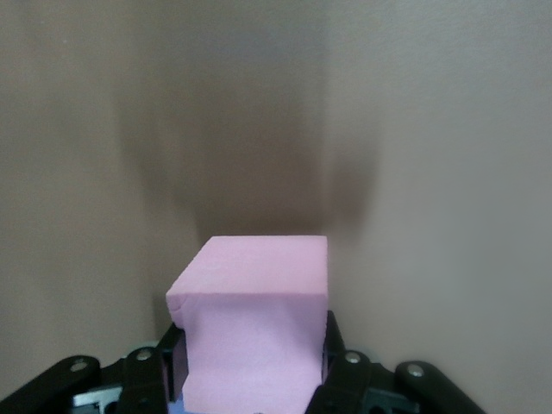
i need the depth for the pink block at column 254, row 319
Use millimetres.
125 mm
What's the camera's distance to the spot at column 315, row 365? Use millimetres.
127 mm
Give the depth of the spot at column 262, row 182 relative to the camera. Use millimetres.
190 mm
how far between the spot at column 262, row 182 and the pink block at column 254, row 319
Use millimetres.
87 mm
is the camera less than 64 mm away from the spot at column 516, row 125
No
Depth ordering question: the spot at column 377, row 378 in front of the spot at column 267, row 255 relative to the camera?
Yes
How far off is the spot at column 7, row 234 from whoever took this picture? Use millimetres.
234 mm
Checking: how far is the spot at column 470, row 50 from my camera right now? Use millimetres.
156 mm
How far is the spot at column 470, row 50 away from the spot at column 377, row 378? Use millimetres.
150 mm
